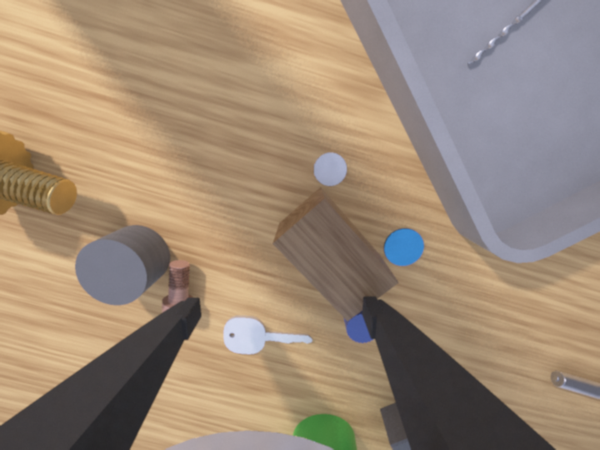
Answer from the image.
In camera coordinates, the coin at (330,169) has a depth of 17 centimetres.
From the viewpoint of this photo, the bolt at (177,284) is 18 centimetres away.
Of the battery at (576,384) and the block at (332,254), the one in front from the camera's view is the block.
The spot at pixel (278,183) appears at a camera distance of 18 centimetres.
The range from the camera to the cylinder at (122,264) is 16 centimetres.
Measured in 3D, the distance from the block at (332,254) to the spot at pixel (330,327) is 8 centimetres.
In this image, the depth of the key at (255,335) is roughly 20 centimetres.
